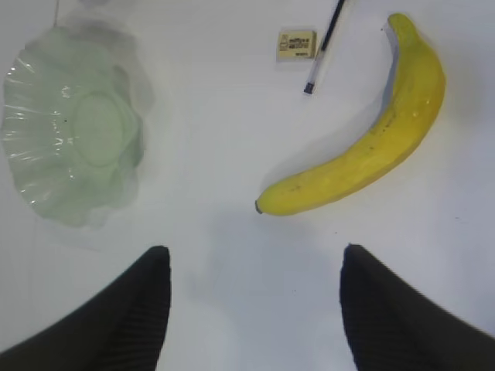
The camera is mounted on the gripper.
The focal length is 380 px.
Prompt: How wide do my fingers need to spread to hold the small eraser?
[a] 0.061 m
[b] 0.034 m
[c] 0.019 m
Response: [b]

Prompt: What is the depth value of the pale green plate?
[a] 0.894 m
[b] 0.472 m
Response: [b]

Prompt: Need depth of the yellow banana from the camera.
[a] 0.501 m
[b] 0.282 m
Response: [b]

